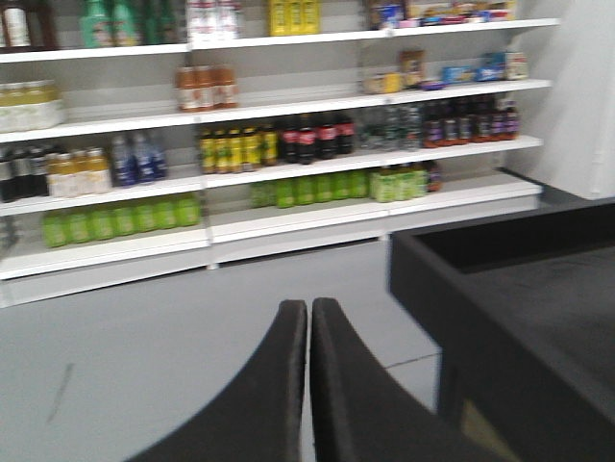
| relative depth point (233, 187) wrt point (168, 370) (feet) | 3.1 |
| point (358, 135) depth (feet) | 8.5 |
| depth reading for point (254, 297) (feet) | 6.6 |
| camera range to point (235, 128) (feet) | 7.6 |
| range to point (266, 371) (feet) | 0.3 |
| camera-to-point (226, 173) distance (feet) | 7.5 |
